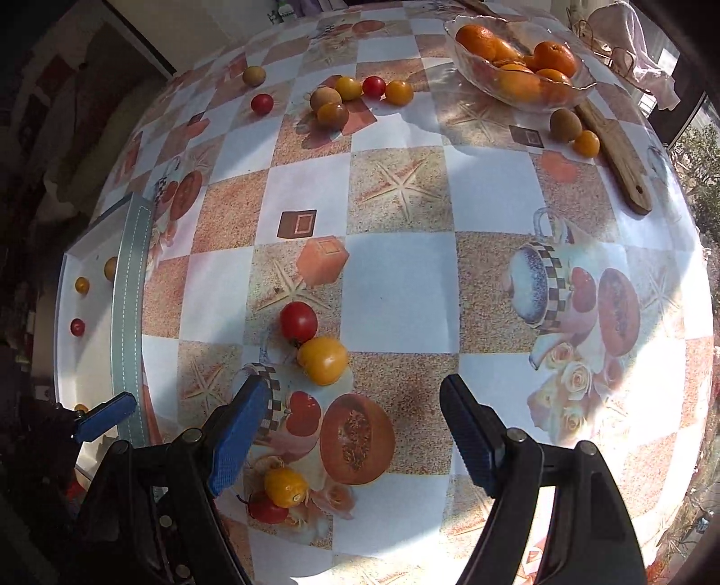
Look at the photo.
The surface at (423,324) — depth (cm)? Looking through the camera, the surface at (423,324) is about 14.0 cm away.
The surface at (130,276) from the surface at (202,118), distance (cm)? As the crow flies, the surface at (130,276) to the surface at (202,118) is 20.7 cm.
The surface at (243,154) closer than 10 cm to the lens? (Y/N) N
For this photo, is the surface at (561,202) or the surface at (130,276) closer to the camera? Of the surface at (561,202) and the surface at (130,276), the camera is closer to the surface at (561,202).
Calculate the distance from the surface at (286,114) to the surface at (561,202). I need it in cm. distance from the surface at (286,114) to the surface at (561,202) is roughly 22.8 cm
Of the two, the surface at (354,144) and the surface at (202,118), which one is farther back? Comparing the surface at (354,144) with the surface at (202,118), the object at greater depth is the surface at (202,118).
